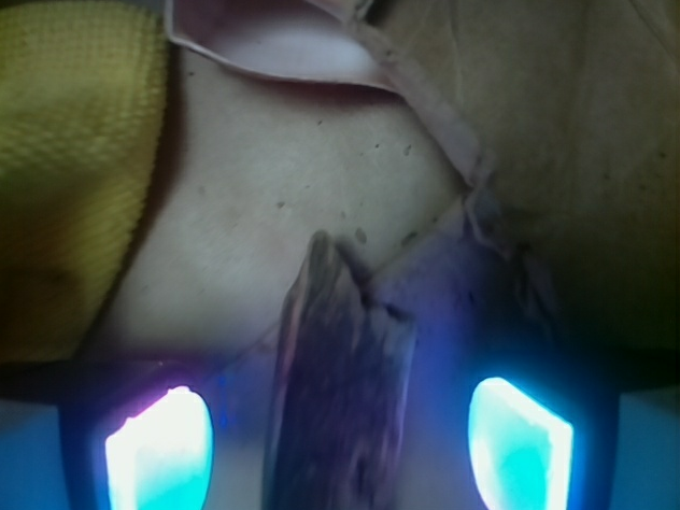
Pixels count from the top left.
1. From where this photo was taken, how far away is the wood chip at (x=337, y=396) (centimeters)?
6.7 cm
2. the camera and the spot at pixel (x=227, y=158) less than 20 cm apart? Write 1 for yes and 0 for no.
1
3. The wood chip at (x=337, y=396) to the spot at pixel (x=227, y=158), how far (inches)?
2.0 in
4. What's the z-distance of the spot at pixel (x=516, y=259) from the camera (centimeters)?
6.9 cm
